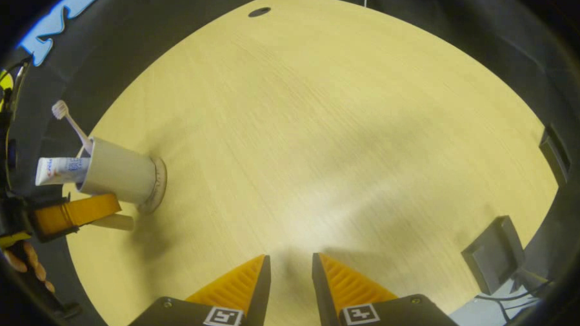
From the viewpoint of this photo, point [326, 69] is 23.3 centimeters away.
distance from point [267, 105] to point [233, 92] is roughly 6.8 centimeters
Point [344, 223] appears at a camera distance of 16.9 centimeters.
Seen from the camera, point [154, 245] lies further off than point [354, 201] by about 5.1 centimeters.
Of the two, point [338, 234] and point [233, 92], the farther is point [233, 92].
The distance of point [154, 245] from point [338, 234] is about 24.8 centimeters.
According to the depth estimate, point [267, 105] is 23.9 centimeters from the camera.
